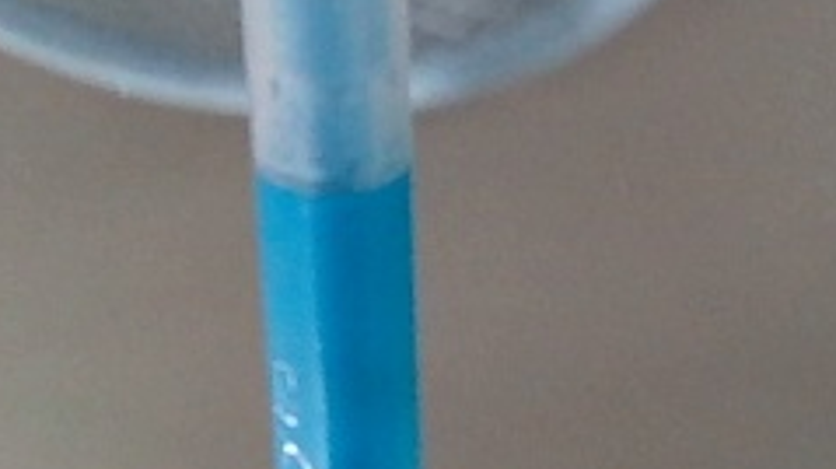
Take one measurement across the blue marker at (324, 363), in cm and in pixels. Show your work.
Real size ≈ 1.4 cm
Endpoints: (269, 365), (412, 360)
Size in pixels = √((412 − 269)² + (365 − 360)²) = 143 px
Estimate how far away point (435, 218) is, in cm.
36.6
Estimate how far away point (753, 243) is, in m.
0.359
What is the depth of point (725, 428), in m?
0.469
